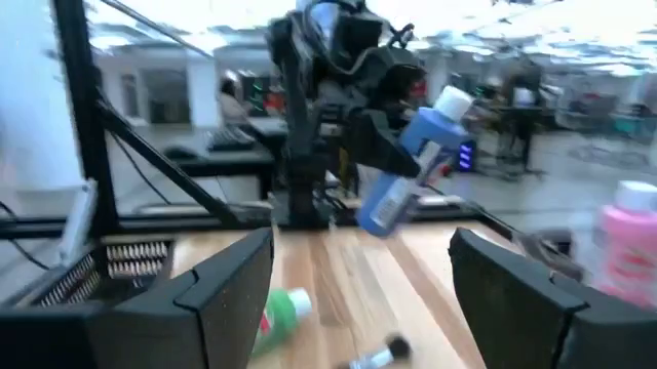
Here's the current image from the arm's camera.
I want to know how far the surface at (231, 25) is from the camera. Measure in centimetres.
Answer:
389.9 cm.
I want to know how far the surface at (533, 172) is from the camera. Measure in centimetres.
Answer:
454.4 cm.
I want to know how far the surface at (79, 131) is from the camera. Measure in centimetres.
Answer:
55.0 cm.
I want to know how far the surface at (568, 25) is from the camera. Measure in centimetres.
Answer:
425.9 cm.
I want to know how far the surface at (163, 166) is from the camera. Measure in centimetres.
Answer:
58.8 cm.
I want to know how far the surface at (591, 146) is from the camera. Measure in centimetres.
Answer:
466.3 cm.
